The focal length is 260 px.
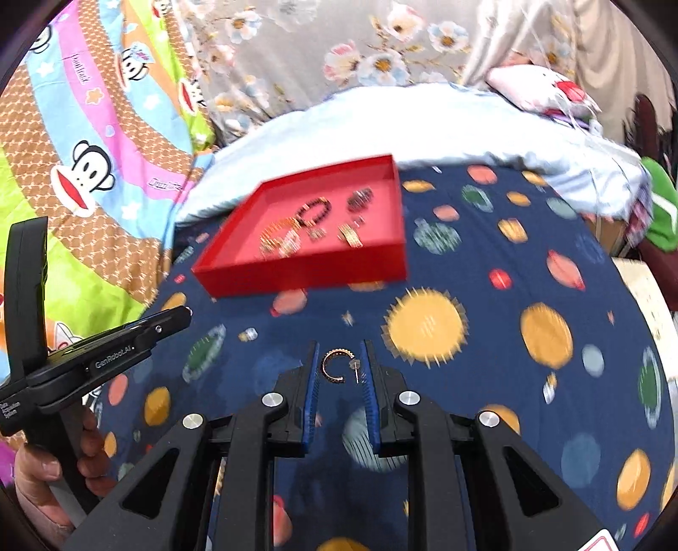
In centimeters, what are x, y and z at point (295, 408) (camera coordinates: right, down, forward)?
(-1.5, 4.0, 7.9)

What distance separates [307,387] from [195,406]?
0.191 m

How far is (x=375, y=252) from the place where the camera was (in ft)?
0.740

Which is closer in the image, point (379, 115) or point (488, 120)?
point (488, 120)

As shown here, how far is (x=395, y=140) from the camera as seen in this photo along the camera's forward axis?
47.2 cm

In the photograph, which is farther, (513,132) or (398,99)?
(398,99)

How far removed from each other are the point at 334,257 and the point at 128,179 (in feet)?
2.229

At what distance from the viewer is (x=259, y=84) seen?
2.916 ft

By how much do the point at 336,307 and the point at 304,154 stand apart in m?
0.426

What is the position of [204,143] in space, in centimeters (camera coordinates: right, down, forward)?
(-56.1, -58.5, 86.3)

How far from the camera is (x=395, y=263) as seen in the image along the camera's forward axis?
233mm

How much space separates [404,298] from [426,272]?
1.48 inches

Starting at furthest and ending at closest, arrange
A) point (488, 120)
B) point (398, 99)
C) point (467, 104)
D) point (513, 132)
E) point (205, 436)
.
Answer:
point (398, 99)
point (467, 104)
point (488, 120)
point (513, 132)
point (205, 436)

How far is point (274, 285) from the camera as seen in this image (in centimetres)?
27.6

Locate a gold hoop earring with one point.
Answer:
(337, 367)

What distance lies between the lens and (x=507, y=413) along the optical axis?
138 mm

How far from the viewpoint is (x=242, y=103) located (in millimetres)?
965

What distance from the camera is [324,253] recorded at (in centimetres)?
23.3
